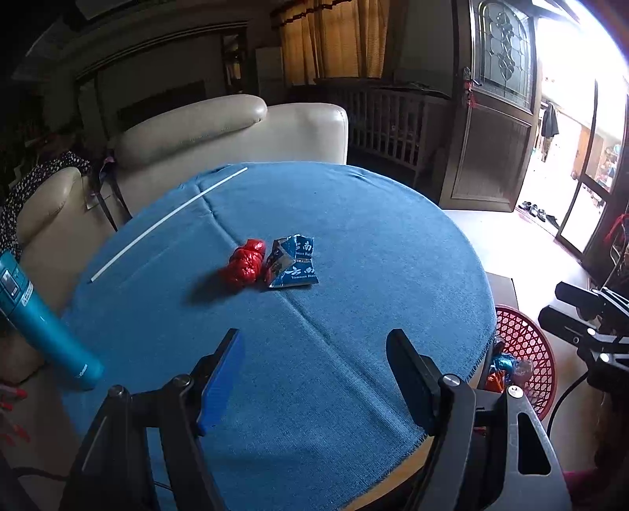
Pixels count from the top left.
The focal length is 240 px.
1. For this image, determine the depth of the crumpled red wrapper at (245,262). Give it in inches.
about 12.7 inches
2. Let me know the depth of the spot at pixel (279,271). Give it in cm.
about 34.1 centimeters
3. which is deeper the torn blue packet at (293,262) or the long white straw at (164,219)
the long white straw
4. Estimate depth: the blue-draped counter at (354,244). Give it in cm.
about 40.8 centimeters
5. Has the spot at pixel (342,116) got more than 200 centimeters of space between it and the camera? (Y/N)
N
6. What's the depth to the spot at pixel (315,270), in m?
about 0.366 meters
